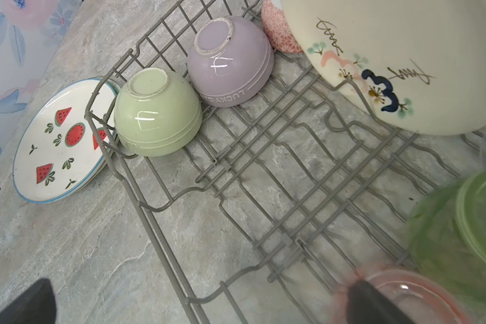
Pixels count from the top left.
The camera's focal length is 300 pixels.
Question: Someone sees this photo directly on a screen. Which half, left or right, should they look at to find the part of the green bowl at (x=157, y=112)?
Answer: left

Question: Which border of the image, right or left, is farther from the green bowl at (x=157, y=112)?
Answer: right

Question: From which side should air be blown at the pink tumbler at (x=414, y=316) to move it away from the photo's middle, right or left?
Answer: left

